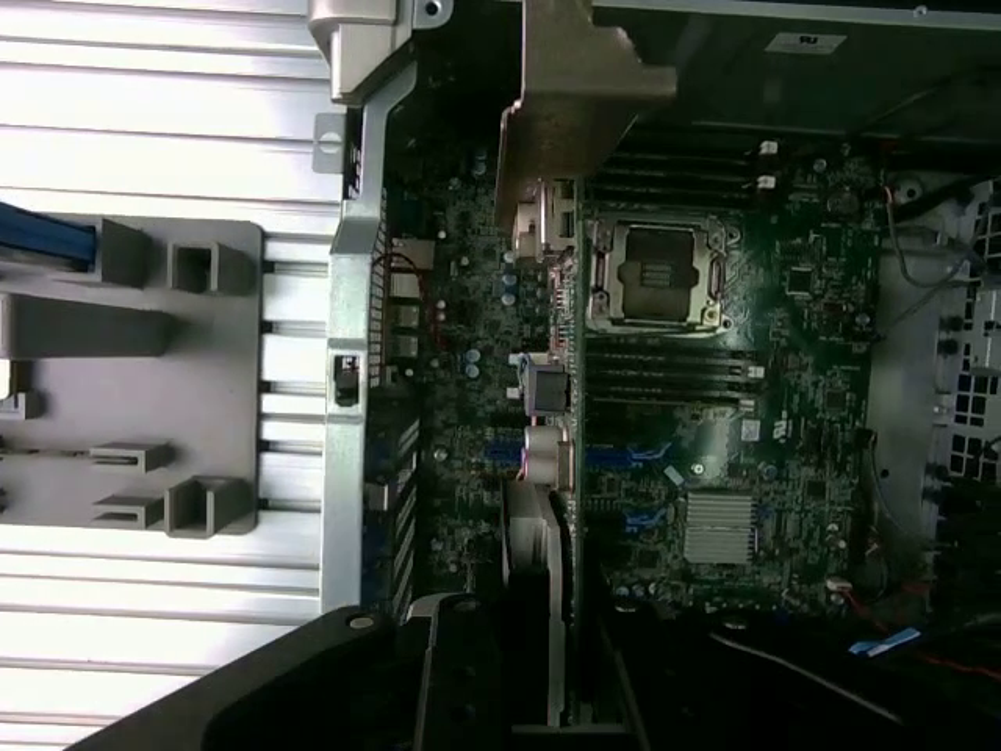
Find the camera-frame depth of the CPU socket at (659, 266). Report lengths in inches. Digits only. 15.1
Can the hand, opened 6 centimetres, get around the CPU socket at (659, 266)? No.
